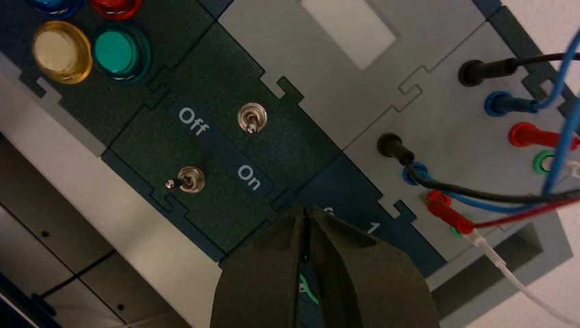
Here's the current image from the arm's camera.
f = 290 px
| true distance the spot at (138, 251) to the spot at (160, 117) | 185 mm |
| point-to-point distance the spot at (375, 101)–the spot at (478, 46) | 59 mm |
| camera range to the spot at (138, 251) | 291 mm |
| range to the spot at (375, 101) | 161 mm |
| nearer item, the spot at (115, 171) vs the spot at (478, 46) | The spot at (478, 46) |
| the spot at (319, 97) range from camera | 162 mm |
